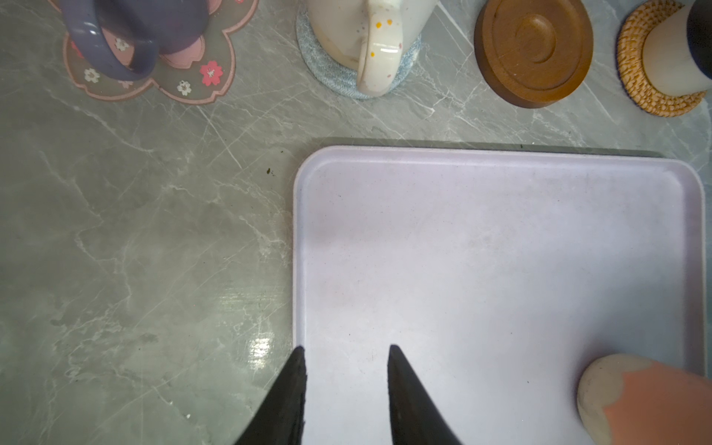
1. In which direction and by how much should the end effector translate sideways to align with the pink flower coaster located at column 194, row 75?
0.117 m to the left, roughly.
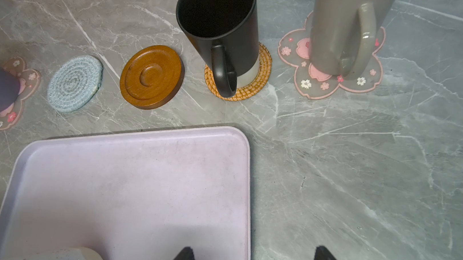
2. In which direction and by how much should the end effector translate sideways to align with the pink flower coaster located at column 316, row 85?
0.093 m to the right, roughly.
